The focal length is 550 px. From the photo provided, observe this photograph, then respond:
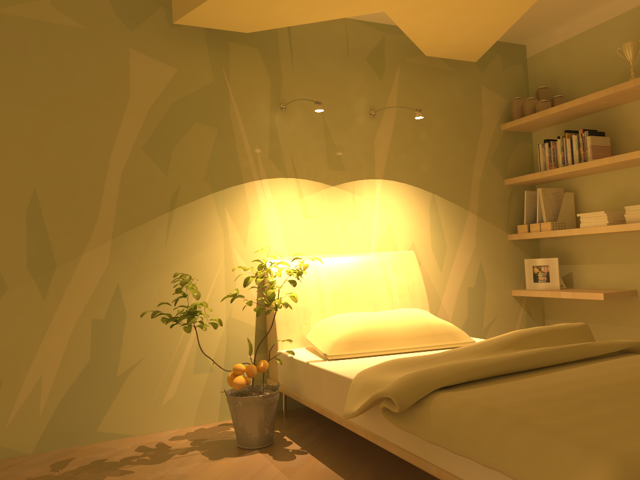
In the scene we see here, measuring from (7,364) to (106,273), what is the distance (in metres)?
0.62

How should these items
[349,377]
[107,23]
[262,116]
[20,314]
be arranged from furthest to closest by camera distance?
1. [262,116]
2. [107,23]
3. [20,314]
4. [349,377]

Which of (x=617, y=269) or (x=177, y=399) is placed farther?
(x=617, y=269)

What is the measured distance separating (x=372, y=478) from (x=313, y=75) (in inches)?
91.8

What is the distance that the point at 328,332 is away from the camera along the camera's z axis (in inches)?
111

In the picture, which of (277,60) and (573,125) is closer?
(277,60)

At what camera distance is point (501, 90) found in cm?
406

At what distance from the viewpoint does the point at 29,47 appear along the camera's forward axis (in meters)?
2.78

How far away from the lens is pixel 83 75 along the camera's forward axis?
9.43ft

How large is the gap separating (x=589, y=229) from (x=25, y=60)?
3.28 m

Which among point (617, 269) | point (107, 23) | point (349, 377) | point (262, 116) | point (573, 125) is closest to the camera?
point (349, 377)

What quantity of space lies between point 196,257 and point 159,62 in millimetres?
1088

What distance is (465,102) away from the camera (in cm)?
391

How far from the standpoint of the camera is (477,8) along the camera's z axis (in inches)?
116

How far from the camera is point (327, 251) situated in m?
3.40

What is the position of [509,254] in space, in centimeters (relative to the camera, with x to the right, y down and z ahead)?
(137, 10, 400)

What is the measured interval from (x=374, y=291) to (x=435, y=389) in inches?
62.7

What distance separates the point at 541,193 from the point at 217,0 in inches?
95.2

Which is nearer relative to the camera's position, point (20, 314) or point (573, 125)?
point (20, 314)

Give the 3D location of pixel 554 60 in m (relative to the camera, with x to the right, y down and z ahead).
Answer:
(1.67, -1.28, 3.95)

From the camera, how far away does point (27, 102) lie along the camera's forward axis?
2757 millimetres

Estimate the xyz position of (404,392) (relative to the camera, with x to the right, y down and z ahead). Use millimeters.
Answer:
(258, 468, 1698)

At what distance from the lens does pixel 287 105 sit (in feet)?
11.0
